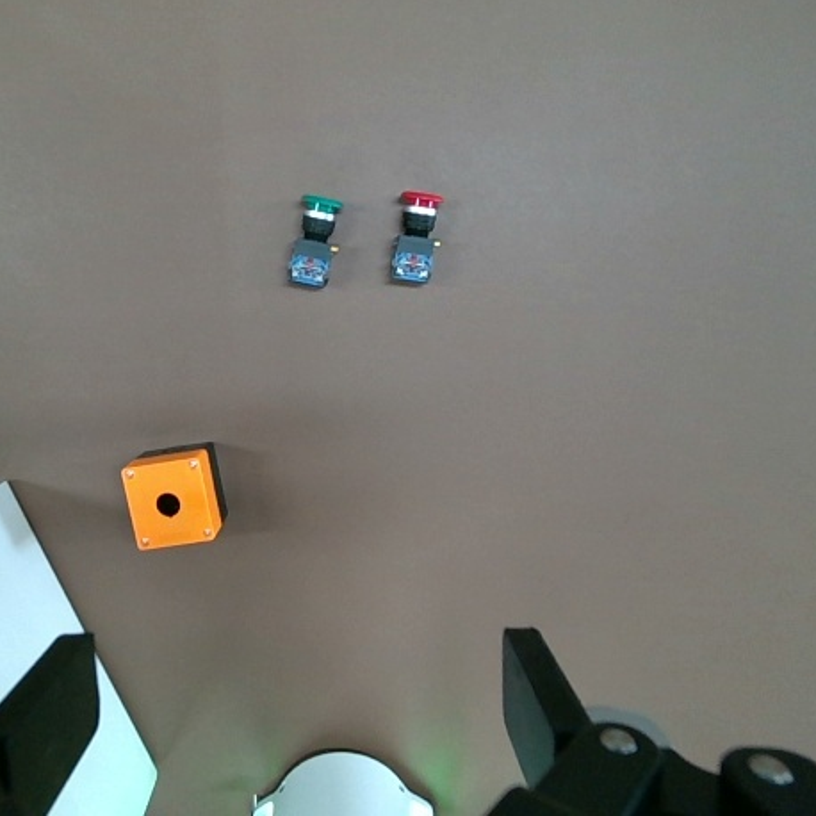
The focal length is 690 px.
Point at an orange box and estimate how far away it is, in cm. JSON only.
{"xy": [173, 490], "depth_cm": 61.2}
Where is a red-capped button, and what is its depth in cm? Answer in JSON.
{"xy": [423, 200], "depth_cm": 60.2}
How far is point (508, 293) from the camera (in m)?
0.638
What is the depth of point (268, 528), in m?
0.683
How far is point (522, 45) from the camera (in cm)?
60.1
